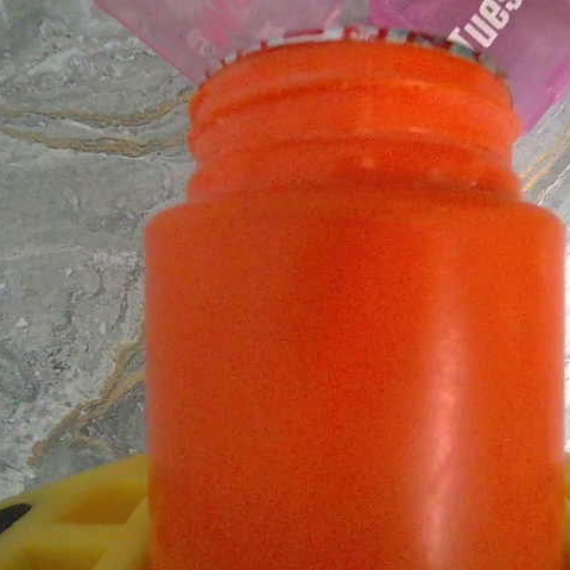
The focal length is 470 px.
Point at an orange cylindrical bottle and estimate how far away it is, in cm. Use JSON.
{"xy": [354, 284], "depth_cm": 4.9}
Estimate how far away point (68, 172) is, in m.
0.106
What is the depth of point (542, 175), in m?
0.112
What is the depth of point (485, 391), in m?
0.051
